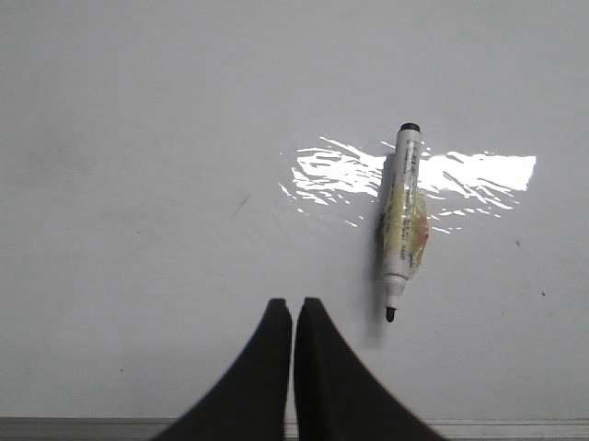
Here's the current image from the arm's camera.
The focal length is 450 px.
What's the depth to the point at (202, 319), in cm? Just the number.
26.6
Distance from camera: which is greater, the point at (245, 419) or the point at (108, 378)?
point at (108, 378)
If I'm looking through this camera, how far away is the point at (102, 199), in cm? Just the number.
29.3
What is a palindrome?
A palindrome is a word or phrase that reads the same forwards and backwards.
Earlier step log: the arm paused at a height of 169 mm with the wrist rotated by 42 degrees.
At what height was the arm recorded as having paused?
169 mm
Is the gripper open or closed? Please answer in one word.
Closed
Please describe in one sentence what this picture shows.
A white marker with dark ends lies against a yellowish-red object on a pale, glossy surface, with dark gripper fingers visible at the bottom edge.
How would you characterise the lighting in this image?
The lighting is dim and greyish overall, with a bright patch of glare reflected on the surface.
Can you tell how far the marker at pixel (404, 225) is from the camera, in cm? Just the number.
27.3
